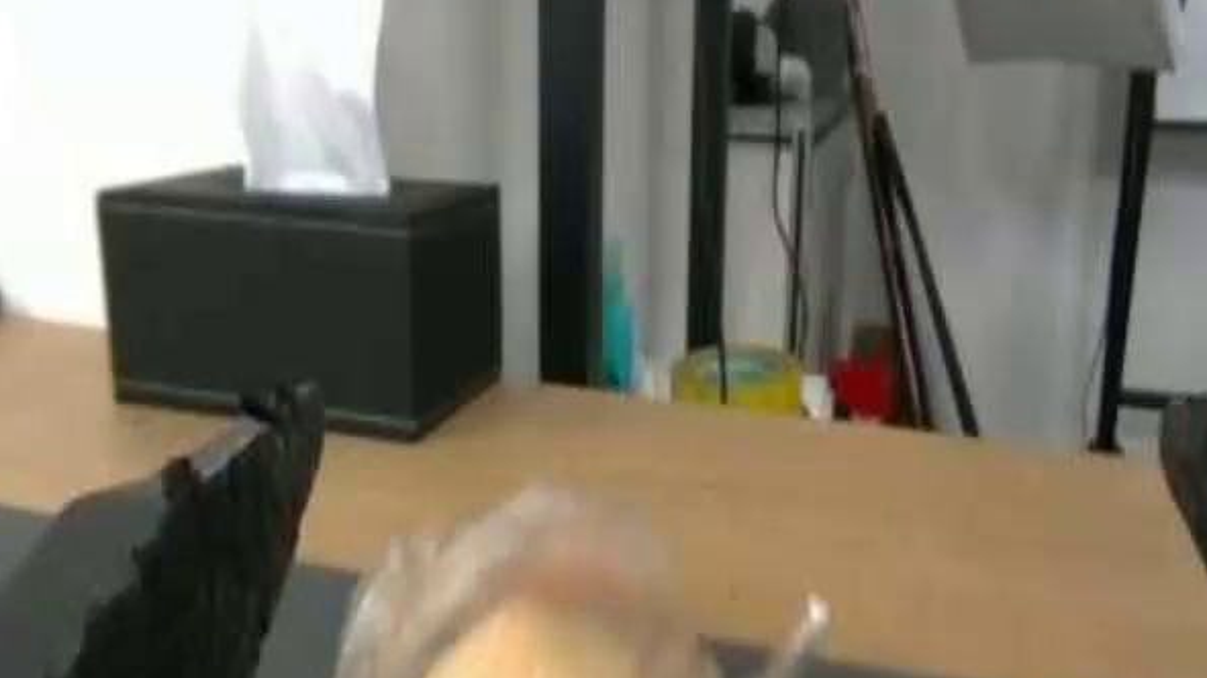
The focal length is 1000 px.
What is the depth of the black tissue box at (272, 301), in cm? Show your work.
Actual size ~ 22.3 cm
Endpoints: (107, 291), (498, 315)
Size in the image = sqrt((498 - 107)**2 + (315 - 291)**2) = 392 px
Distance = focal length * actual size / size in the image = 1000 * 22.3 / 392 = 56.9 cm
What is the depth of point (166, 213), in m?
0.548
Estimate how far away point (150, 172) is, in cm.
69.6
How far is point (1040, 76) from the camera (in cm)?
251.2
